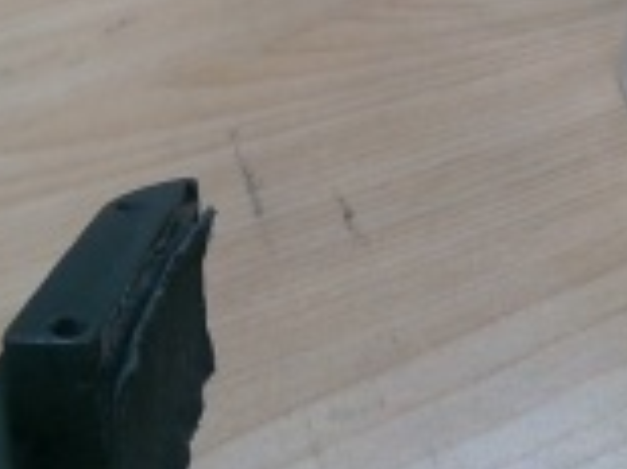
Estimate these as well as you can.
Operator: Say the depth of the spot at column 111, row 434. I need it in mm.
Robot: 74
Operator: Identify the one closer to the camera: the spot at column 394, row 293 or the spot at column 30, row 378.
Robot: spot at column 30, row 378
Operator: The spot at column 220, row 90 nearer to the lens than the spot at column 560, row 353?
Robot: No.
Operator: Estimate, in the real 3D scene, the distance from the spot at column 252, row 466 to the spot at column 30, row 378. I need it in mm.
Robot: 127
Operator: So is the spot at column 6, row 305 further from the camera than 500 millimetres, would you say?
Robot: No.
